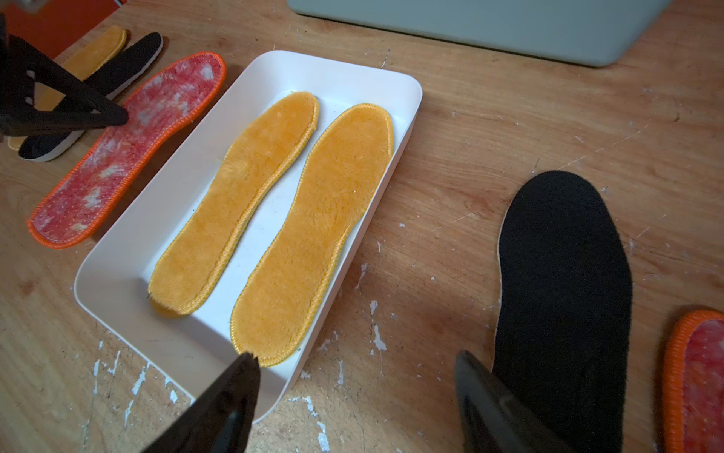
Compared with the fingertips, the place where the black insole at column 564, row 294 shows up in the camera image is higher.
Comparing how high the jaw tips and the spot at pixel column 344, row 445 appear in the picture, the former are higher.
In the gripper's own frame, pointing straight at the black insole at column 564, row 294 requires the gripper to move down.
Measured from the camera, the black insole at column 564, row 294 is 17 centimeters away.
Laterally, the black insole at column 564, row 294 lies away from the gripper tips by 14 centimeters to the right.
